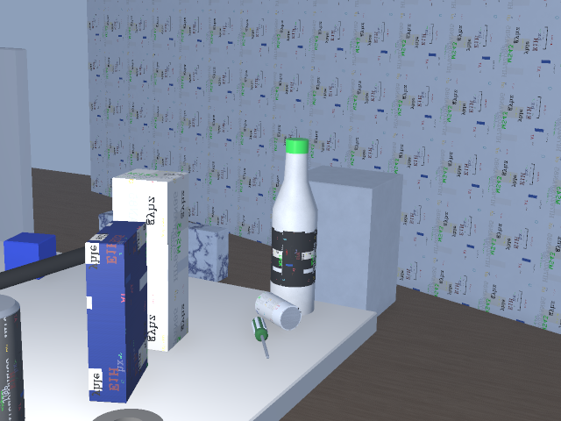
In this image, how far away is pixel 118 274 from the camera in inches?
31.58

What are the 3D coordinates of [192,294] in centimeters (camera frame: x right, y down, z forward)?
(-12.4, 11.8, 116.6)

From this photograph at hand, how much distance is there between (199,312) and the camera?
1094 mm

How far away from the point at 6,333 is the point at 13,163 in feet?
5.55

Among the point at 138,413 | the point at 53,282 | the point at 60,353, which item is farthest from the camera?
the point at 53,282

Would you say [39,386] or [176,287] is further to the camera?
[176,287]

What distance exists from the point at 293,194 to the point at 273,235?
2.47 inches

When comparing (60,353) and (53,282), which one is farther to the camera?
(53,282)

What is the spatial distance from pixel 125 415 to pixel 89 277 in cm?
13.7

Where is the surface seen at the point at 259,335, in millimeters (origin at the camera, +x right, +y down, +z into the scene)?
(-26, 150, 995)

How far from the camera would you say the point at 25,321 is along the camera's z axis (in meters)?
1.05

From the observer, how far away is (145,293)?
0.90 metres

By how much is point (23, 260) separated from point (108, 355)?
17.40 inches

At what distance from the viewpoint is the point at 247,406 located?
0.83 m

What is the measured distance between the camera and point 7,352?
74.1cm

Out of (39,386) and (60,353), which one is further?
(60,353)

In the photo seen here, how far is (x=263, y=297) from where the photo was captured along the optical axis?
107.0 cm

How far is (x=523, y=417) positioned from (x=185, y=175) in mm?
2141

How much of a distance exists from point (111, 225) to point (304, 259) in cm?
30.1

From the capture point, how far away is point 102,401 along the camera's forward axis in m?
0.83

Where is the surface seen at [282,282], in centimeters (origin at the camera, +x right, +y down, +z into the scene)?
(0.3, 9.5, 108.4)

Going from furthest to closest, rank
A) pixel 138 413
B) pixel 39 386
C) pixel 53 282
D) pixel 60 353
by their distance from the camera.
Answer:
1. pixel 53 282
2. pixel 60 353
3. pixel 39 386
4. pixel 138 413

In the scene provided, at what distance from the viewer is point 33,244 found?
1.20m
